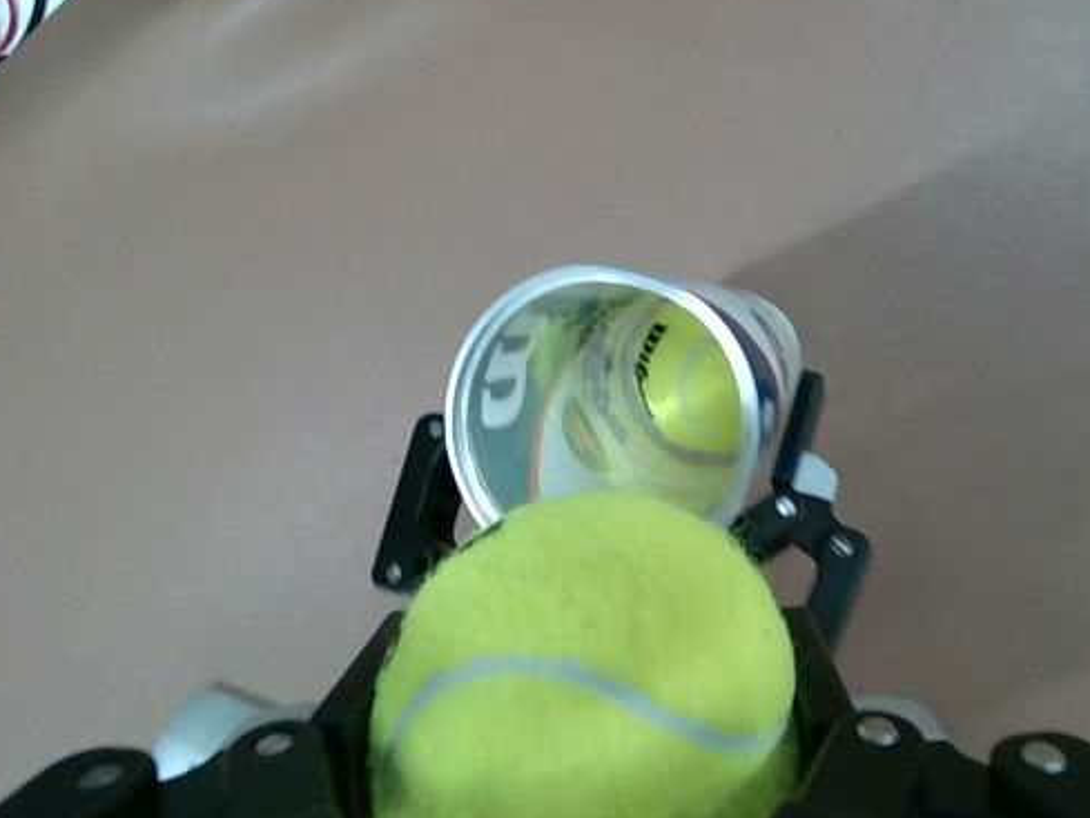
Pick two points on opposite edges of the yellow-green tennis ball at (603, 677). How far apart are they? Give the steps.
Physical size ≈ 6.2 cm
Edge pixels: (380, 677), (794, 677)
Size in pixels = 794 − 380 = 414 px
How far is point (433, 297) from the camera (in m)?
0.43
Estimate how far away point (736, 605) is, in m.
0.13
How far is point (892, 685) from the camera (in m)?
0.39
